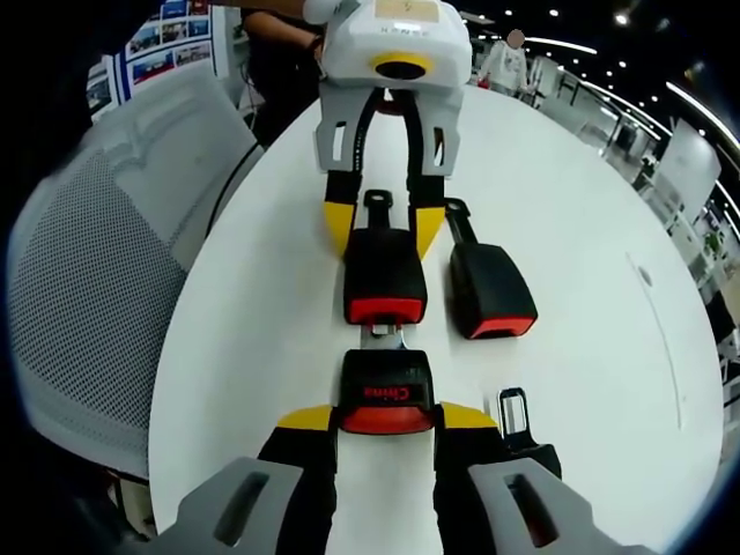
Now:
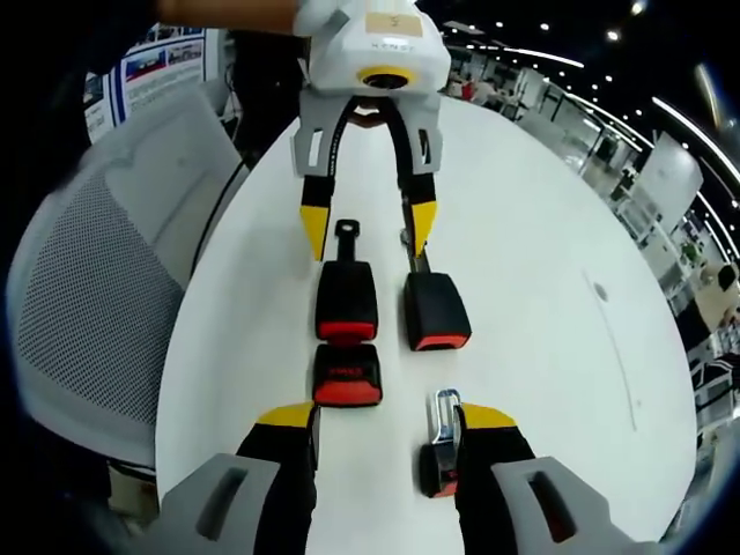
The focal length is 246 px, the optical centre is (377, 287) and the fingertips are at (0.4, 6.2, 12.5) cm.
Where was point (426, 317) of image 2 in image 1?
[482, 295]
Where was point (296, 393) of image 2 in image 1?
[319, 392]
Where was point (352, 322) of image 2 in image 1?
[392, 297]
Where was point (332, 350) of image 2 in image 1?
[365, 355]
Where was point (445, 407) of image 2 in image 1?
[509, 411]
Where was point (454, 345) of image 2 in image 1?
[516, 331]
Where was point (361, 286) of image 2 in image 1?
[402, 253]
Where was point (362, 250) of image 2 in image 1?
[397, 219]
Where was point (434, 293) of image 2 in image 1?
[489, 267]
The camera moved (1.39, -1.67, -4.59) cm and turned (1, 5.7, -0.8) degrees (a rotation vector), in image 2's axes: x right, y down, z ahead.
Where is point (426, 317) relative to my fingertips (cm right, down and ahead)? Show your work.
Same point in image 1: (482, 295)
Lens distortion: too large to triangulate
Estimated depth ≈ 20.0 cm
Right of the camera = (x - centre x) · depth / focal length = (426 - 377) · 20.0 / 246 = 4.0 cm
Down from the camera = (y - centre y) · depth / focal length = (317 - 287) · 20.0 / 246 = 2.4 cm
From the fingertips = (right, down, depth) - fingertips = (4.0, 2.4, 20.0) - (0.4, 6.2, 12.5) = (3.6, -3.8, 7.5) cm
Between the fingers? no
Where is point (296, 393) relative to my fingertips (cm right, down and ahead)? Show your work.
Same point in image 1: (319, 392)
Lens distortion: too large to triangulate
Estimated depth ≈ 17.8 cm
Right of the camera ≈ -6.5 cm
Down from the camera ≈ 8.6 cm
From the fingertips = (right, down, depth) - fingertips = (-6.5, 8.6, 17.8) - (0.4, 6.2, 12.5) = (-6.9, 2.4, 5.3) cm
Between the fingers? no
